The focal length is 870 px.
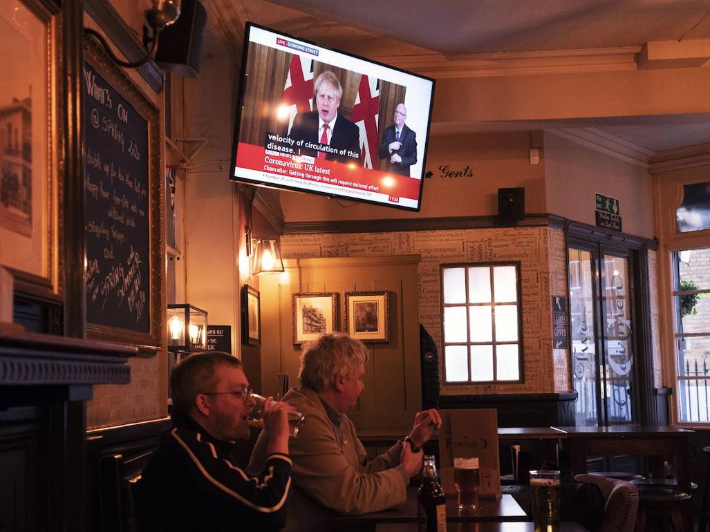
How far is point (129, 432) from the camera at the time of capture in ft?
8.61

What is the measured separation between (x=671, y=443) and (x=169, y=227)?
130 inches

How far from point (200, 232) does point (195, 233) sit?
1.0 inches

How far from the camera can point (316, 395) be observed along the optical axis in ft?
10.4

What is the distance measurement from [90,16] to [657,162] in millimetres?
8466

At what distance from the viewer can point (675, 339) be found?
9.63m

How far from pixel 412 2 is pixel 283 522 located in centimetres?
406

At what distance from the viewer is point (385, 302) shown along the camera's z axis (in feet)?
24.1

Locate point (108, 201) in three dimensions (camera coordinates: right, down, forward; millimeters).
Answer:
(-729, -191, 2584)

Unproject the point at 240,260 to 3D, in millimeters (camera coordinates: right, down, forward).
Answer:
(-747, -38, 5719)

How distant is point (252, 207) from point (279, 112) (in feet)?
4.58

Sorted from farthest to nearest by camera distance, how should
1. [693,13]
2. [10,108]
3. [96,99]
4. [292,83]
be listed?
[693,13], [292,83], [96,99], [10,108]

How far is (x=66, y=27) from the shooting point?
2.09 metres

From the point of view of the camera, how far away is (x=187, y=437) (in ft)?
7.46

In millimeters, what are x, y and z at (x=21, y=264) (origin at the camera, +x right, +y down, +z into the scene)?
(-692, -4, 1807)

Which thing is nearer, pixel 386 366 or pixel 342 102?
pixel 342 102

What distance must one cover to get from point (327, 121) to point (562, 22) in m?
1.97

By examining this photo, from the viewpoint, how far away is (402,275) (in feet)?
24.2

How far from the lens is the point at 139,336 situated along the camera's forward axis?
2.85 m

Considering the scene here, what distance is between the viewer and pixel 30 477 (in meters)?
1.89

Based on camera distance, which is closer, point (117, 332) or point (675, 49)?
point (117, 332)

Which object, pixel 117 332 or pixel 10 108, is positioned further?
pixel 117 332

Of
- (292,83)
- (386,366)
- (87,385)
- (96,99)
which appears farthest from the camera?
(386,366)
